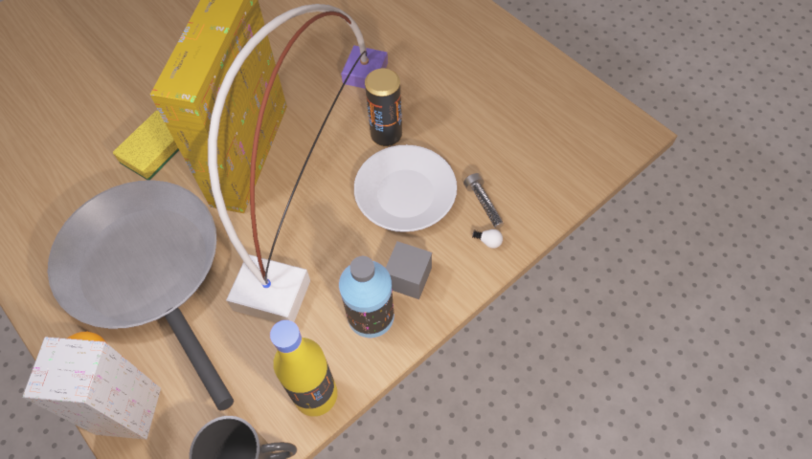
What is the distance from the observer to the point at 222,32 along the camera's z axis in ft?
2.826

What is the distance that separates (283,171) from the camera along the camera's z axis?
107.6 cm

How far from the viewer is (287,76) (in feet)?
3.852

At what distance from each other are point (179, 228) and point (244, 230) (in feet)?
0.328

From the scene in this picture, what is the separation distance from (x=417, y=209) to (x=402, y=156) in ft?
0.318

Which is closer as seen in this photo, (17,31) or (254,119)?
(254,119)

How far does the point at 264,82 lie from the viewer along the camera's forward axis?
102.0 centimetres

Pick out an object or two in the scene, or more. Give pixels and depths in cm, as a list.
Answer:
- can (384, 106): 100.3 cm
- cube (409, 270): 92.6 cm

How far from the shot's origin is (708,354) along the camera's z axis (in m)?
1.734

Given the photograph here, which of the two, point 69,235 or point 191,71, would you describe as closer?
point 191,71

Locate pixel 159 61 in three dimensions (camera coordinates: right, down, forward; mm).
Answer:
(-443, -302, 1198)

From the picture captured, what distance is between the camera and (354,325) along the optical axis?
0.909m

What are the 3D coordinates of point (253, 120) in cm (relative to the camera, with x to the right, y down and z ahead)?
(-23.0, -16.3, 100.3)

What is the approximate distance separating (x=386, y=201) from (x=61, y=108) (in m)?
0.596

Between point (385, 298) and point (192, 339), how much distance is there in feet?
0.867

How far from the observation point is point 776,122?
209.5cm

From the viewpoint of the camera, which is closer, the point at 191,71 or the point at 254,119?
the point at 191,71

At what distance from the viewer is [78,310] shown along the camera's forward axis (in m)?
0.930
